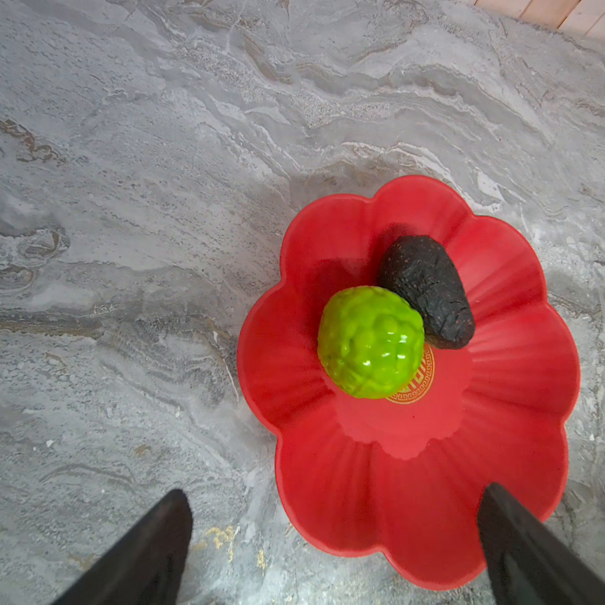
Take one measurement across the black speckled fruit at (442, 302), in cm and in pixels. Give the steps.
Real size ≈ 8.7 cm
Edges: (392, 244), (472, 336)
Size in pixels = √((472 − 392)² + (336 − 244)²) = 122 px
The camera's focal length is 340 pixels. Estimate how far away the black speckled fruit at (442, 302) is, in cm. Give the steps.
Depth = focal length × real size / size in pixels = 340 × 8.7 / 122 = 24.2 cm
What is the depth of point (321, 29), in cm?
32.1
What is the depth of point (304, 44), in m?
0.312
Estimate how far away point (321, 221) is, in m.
0.233
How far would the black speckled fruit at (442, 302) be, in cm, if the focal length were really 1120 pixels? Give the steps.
Depth = focal length × real size / size in pixels = 1120 × 8.7 / 122 = 79.9 cm
